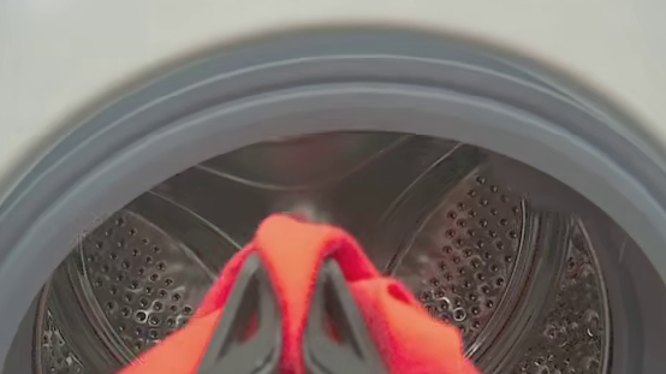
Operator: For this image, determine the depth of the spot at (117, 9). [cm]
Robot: 16.2 cm
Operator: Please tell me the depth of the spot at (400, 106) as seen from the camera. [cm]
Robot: 17.3 cm
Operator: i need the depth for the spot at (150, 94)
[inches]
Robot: 6.7 in
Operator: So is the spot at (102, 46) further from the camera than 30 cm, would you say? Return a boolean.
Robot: false
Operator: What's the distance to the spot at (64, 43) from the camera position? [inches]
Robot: 6.4 in
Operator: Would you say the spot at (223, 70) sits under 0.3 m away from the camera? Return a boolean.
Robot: true
